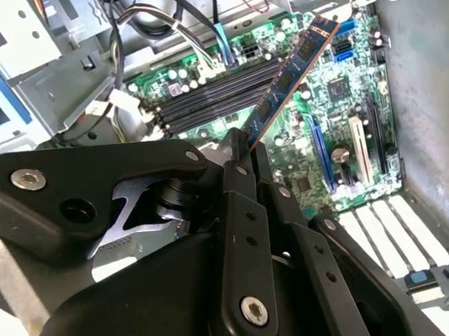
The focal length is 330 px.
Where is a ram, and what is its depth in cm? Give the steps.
Pixel: (284, 85)
Edges: (249, 135), (328, 20)
Size in the image = √((328 - 249)² + (135 - 20)²) = 140 px
Real size ≈ 5.9 cm
Depth = focal length × real size / size in the image = 330 × 5.9 / 140 = 13.9 cm
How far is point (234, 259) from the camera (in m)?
0.07
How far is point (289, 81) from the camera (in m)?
0.15
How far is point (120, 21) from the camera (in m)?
0.26
